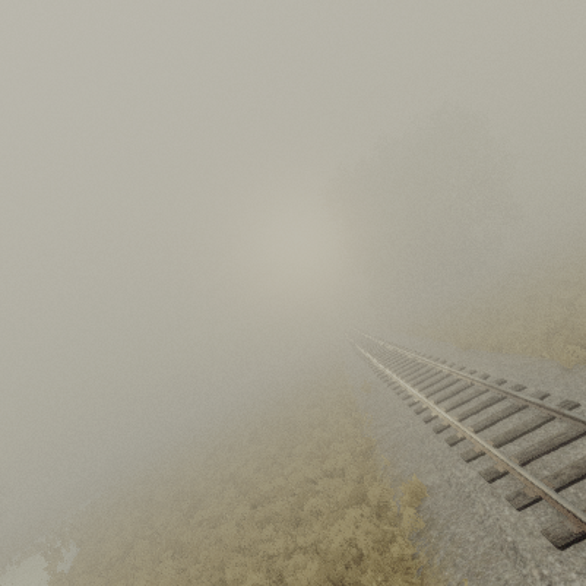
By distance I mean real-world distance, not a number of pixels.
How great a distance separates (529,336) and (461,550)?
1182cm

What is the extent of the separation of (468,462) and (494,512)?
82.6 inches

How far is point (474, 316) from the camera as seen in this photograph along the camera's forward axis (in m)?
26.9

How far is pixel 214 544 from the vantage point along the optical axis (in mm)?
14066

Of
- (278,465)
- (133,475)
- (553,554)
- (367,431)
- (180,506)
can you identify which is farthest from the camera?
(133,475)

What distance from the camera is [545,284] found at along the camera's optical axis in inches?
1044

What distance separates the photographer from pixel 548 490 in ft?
22.7

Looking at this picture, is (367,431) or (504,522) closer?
(504,522)

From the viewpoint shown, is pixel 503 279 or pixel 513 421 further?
pixel 503 279

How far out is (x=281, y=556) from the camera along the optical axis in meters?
10.4

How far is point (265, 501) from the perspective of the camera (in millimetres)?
14415

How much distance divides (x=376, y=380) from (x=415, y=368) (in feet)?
10.2

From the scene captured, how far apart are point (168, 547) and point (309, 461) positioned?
18.1ft

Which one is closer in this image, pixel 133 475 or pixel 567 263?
pixel 567 263

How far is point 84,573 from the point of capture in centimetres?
1778

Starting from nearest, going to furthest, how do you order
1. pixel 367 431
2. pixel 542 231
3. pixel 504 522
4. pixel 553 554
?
pixel 553 554 → pixel 504 522 → pixel 367 431 → pixel 542 231
